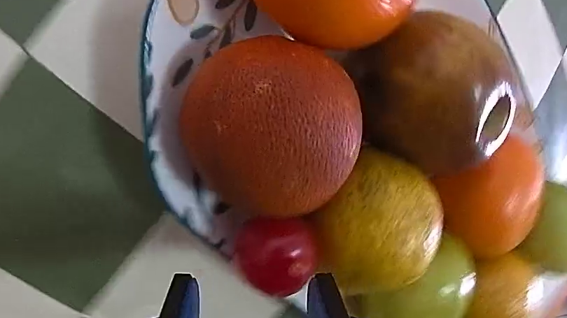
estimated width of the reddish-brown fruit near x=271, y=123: 5.9 centimeters
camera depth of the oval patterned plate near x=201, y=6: 14.5 centimeters
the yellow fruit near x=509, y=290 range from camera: 20.1 centimeters
